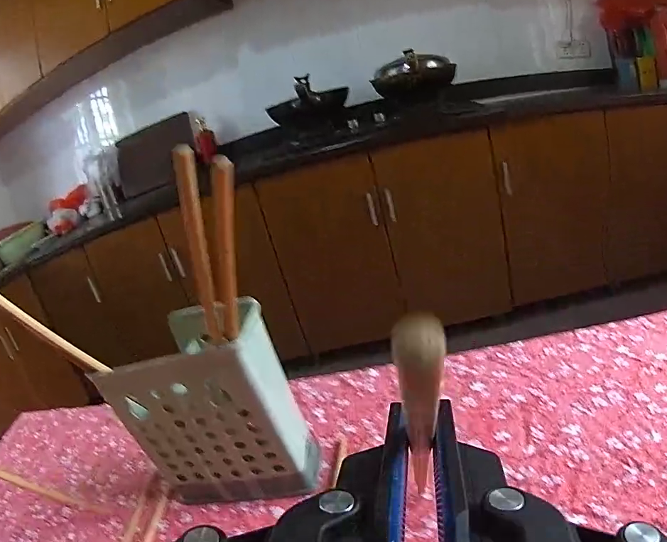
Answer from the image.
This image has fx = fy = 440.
1. how far is it pixel (597, 443) to the holder located at (209, 406)
(Unit: metres)
0.278 m.
2. farther from camera: pixel (334, 62) or the holder located at (209, 406)?
Pixel (334, 62).
3. Find the real distance, not the image one, between pixel (146, 331) and pixel (619, 11). (Unit: metres)
2.385 m.
